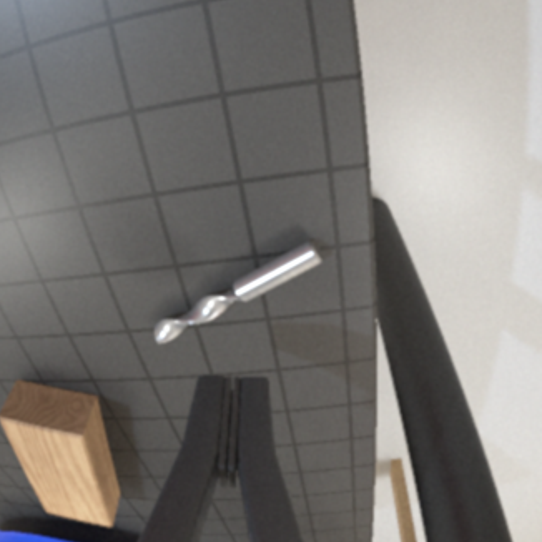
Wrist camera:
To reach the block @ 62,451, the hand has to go left.
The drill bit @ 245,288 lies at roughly 6.1 inches from the camera.
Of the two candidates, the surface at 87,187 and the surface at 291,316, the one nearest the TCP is the surface at 291,316.
